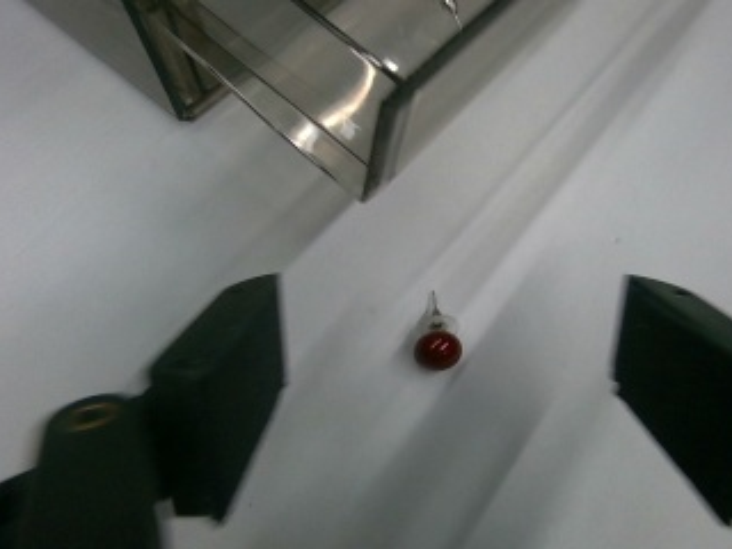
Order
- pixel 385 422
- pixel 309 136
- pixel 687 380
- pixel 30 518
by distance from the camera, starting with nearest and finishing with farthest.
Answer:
pixel 30 518
pixel 687 380
pixel 309 136
pixel 385 422

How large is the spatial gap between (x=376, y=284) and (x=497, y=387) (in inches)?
1.61

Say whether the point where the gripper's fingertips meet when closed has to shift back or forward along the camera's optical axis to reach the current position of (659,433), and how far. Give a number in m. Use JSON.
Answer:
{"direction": "back", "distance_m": 0.035}

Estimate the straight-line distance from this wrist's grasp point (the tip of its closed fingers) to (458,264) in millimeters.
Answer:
25

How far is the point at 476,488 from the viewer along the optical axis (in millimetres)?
115

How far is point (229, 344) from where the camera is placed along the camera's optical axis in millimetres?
71

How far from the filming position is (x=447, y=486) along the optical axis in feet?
0.38

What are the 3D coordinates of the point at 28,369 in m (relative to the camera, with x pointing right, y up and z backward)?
(-0.078, -0.022, -0.121)

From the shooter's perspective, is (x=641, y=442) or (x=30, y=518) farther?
(x=641, y=442)

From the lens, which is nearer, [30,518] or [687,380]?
[30,518]

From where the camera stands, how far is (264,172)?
0.14 meters

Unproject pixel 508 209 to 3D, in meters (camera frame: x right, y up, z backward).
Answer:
(0.041, 0.019, -0.141)

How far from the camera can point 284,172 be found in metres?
0.14

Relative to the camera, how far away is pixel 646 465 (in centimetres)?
11.8

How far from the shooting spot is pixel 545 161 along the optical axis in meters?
0.15

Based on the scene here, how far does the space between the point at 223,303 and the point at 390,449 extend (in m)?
0.06

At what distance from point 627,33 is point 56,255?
0.19 metres

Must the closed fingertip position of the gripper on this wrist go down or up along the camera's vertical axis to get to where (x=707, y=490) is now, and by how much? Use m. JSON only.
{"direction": "down", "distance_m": 0.023}

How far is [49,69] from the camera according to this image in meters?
0.15

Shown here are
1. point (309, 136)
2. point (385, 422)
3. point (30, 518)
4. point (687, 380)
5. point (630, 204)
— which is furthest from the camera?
point (630, 204)

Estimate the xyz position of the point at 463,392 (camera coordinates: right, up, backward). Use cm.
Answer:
(2.5, -3.0, -12.3)

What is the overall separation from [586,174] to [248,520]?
0.13 m

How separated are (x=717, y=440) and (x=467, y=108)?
116 millimetres

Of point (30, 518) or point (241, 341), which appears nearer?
point (30, 518)

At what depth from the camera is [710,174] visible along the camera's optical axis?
148 millimetres

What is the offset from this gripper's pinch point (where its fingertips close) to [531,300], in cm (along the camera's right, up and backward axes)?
(2.6, 0.0, -1.9)

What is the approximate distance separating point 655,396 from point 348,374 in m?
0.07
